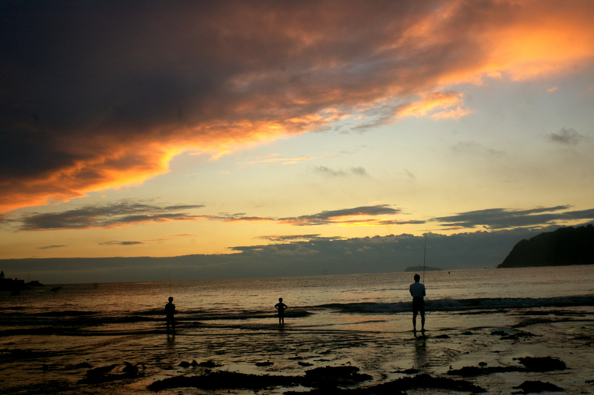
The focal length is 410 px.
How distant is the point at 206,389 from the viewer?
8883 millimetres

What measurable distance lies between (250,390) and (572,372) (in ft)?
23.6

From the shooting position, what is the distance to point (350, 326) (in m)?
21.6

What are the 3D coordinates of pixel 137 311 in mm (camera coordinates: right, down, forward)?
(-17881, 12786, 45875)

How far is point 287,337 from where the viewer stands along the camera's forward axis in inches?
707

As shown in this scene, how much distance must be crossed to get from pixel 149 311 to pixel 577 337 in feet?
135

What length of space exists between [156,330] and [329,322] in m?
10.2

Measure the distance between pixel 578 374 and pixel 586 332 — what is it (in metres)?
7.88

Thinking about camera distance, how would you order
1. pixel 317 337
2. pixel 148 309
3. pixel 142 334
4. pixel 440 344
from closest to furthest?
pixel 440 344
pixel 317 337
pixel 142 334
pixel 148 309

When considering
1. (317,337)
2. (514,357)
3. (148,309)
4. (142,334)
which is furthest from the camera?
(148,309)

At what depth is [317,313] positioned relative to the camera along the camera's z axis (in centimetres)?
3416

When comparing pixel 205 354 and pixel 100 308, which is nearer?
pixel 205 354

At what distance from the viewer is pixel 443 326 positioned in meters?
18.9

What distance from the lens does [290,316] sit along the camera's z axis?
3162 cm

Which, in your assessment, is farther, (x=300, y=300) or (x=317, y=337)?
(x=300, y=300)

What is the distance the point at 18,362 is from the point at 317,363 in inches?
404

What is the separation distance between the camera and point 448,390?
26.5 ft

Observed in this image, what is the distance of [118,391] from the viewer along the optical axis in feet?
29.9

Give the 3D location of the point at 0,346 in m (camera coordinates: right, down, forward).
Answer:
(-13.15, 6.62, 18.20)

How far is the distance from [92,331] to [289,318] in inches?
521

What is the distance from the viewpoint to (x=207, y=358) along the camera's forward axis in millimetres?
13227

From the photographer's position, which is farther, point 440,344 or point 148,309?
point 148,309

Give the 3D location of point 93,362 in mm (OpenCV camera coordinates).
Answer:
(-6667, 5387, 13406)
